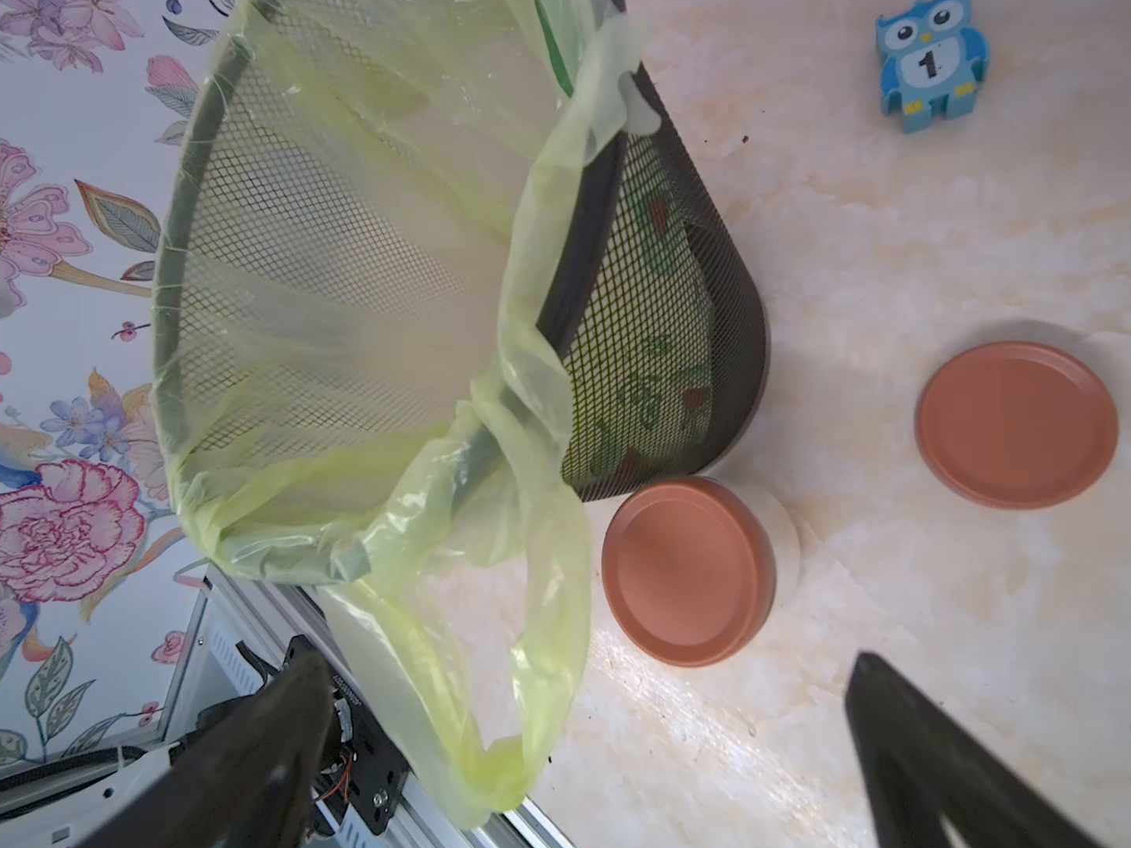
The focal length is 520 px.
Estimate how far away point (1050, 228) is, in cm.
28.5
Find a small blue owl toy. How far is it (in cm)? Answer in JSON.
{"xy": [934, 53], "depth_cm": 30.9}
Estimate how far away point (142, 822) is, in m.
0.06
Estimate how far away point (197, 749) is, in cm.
7.1
